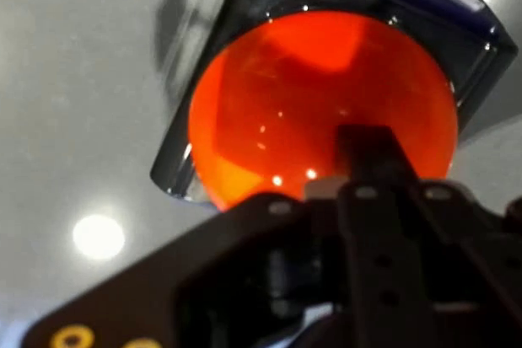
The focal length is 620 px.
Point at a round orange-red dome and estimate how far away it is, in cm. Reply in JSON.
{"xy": [290, 89], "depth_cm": 17.5}
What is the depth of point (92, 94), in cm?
31.0
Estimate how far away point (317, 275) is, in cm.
12.5
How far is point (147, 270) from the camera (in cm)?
10.1
